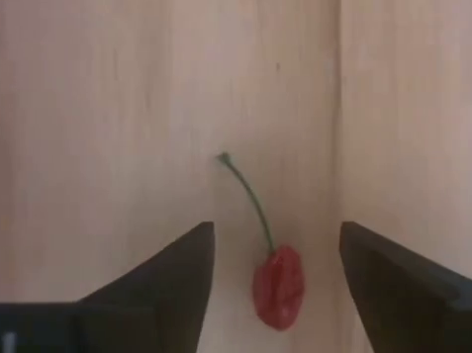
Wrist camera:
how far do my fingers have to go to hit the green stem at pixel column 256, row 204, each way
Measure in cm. left 0.8, up 0.3, forward 1.5
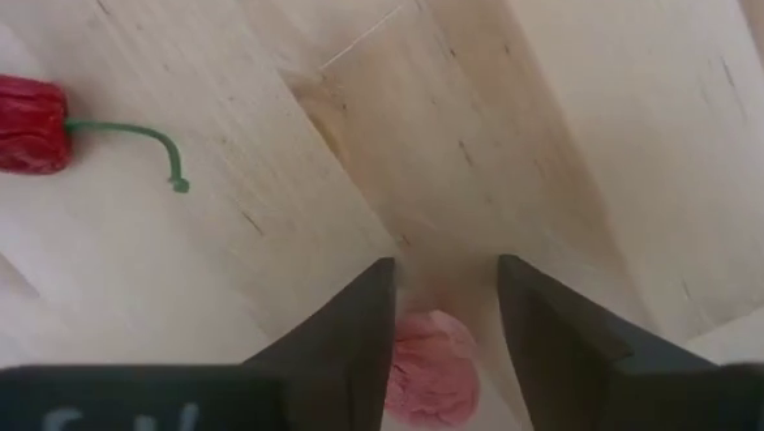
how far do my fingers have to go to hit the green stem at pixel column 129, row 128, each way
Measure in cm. left 7.9, up 3.6, forward 0.5
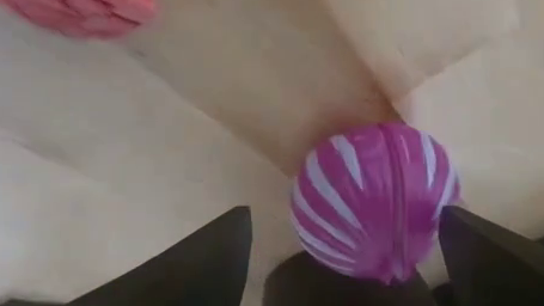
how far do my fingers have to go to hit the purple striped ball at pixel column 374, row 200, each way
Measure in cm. right 0.6, up 0.8, back 0.4
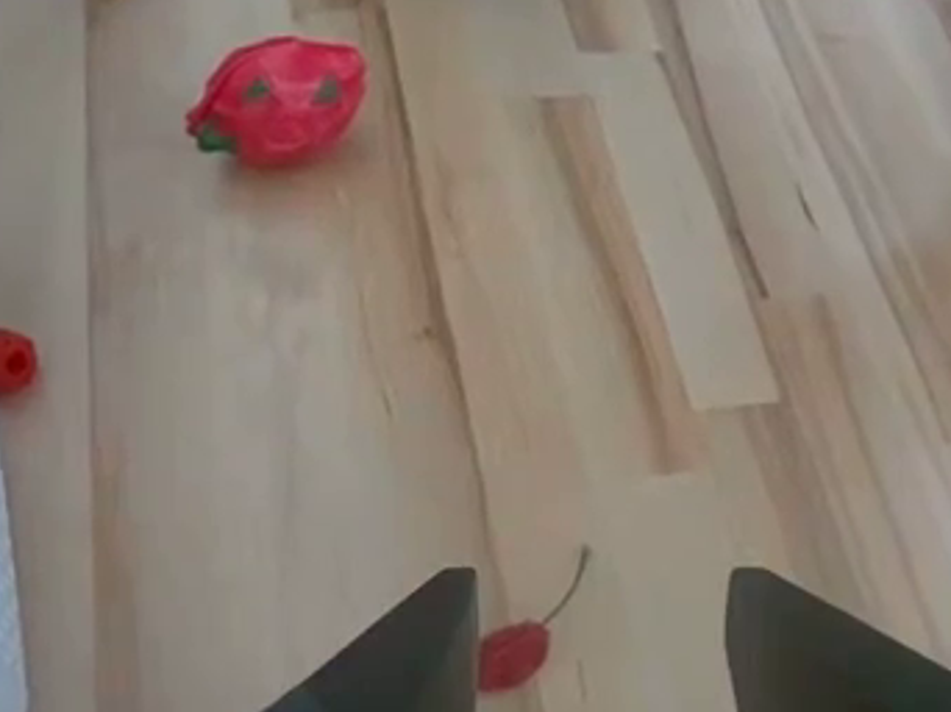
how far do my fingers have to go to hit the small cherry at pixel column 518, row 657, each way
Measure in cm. left 1.4, down 12.4, forward 17.1
